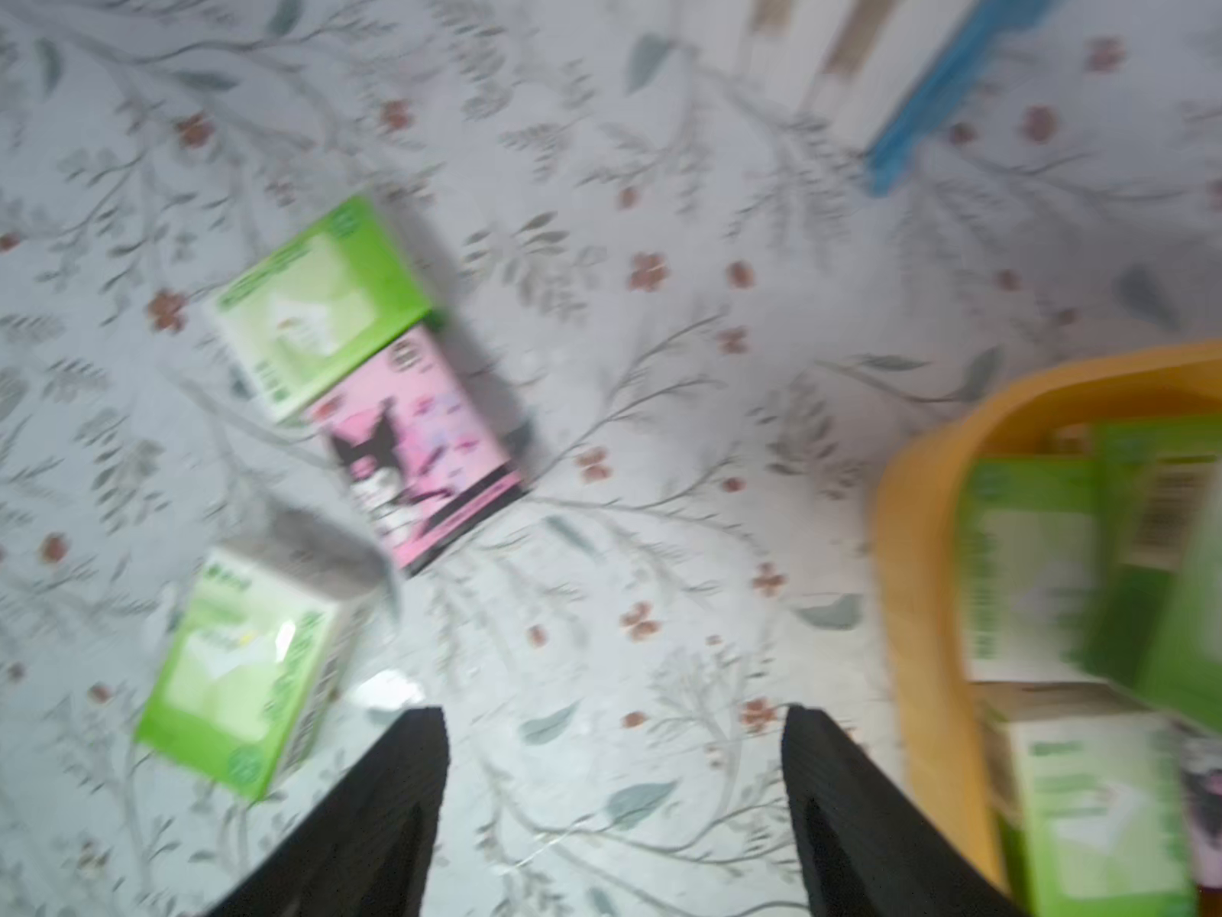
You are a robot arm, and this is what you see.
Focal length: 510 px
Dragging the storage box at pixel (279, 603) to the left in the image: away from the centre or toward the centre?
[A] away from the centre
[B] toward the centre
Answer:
A
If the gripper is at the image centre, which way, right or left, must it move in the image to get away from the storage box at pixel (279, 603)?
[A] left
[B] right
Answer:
B
